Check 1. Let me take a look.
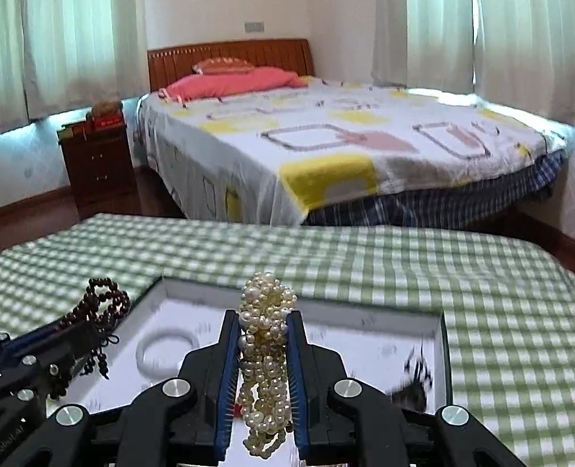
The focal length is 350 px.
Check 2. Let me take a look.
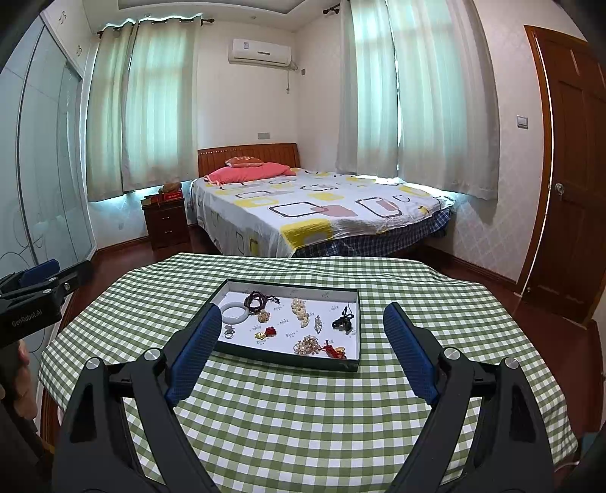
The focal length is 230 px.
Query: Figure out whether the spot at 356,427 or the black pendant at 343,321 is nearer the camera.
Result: the spot at 356,427
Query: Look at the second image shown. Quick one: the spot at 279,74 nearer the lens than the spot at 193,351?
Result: no
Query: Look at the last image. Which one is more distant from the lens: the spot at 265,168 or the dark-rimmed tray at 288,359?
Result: the spot at 265,168
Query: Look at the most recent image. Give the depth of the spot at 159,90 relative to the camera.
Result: 177.8 cm
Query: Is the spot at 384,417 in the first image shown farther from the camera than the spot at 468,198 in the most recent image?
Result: no
